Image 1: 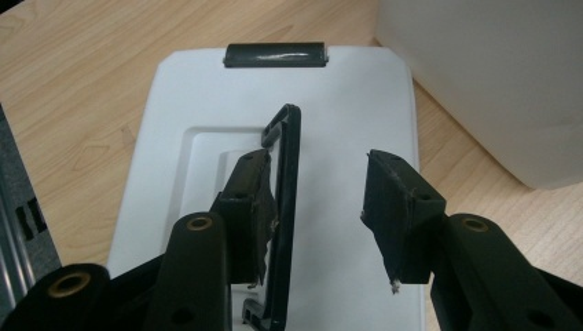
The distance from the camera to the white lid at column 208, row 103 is 19.6cm.
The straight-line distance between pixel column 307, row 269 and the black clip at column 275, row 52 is 13.7cm.
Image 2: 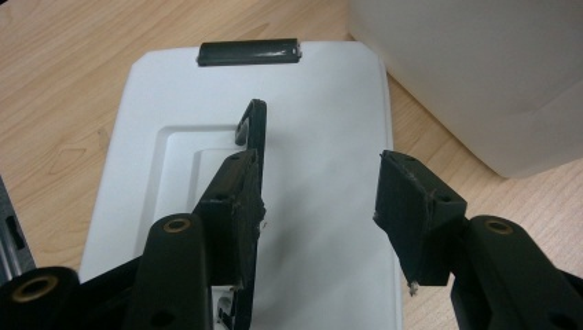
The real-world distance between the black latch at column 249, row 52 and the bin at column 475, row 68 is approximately 13.0cm.
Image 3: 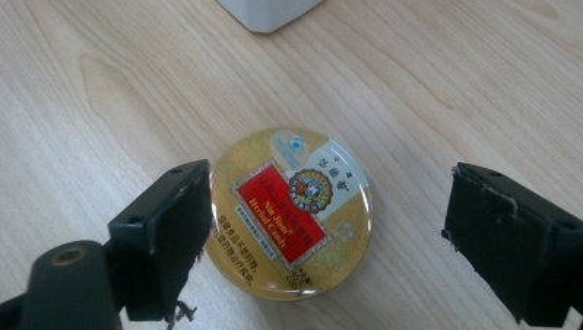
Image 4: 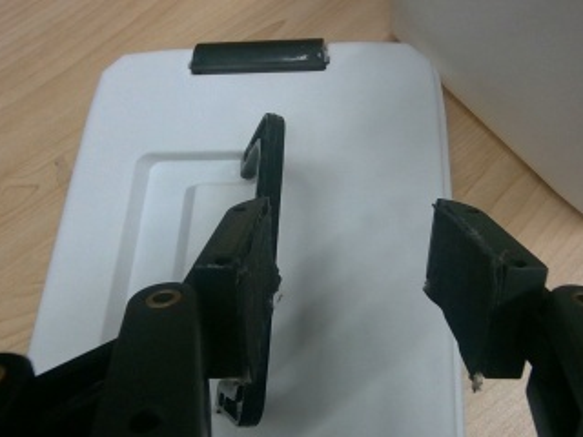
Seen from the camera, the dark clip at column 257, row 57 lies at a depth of 19.7cm.
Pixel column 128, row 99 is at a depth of 20.4cm.
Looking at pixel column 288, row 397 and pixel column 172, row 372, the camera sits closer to pixel column 172, row 372.
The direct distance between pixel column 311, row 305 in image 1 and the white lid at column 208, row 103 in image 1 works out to 13.6cm.
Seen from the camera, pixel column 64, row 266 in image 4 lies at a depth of 18.1cm.
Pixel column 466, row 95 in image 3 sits 16.9cm from the camera.
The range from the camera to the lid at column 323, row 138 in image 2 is 17.8cm.
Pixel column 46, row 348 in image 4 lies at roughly 17.0cm from the camera.
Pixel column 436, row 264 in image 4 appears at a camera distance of 10.0cm.
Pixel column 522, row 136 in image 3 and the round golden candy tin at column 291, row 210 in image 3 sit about 13.2cm from each other.
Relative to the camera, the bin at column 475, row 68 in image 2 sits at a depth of 14.1cm.
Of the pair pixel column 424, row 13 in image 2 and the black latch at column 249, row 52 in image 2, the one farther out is the black latch at column 249, row 52 in image 2.
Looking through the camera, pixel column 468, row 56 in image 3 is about 17.5cm away.
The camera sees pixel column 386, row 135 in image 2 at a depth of 17.5cm.
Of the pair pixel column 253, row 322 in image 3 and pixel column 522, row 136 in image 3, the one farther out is pixel column 522, row 136 in image 3.
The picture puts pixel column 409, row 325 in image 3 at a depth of 13.8cm.
